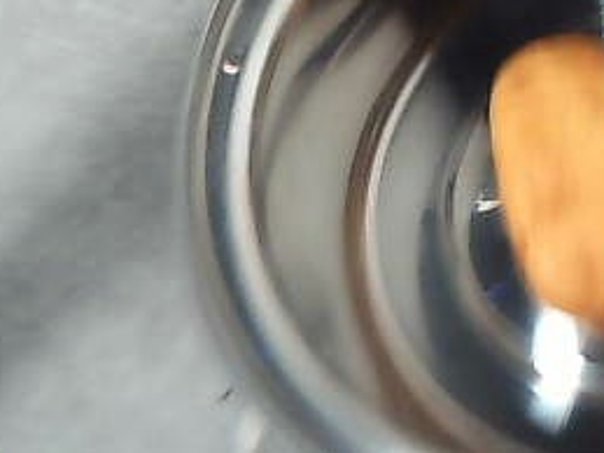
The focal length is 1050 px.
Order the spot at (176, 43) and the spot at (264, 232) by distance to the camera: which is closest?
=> The spot at (264, 232)
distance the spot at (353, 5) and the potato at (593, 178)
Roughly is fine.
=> 4 inches
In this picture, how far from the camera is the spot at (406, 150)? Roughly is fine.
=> 15 inches
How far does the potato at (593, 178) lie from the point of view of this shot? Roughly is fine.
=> 11 inches
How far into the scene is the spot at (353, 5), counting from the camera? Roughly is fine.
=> 13 inches
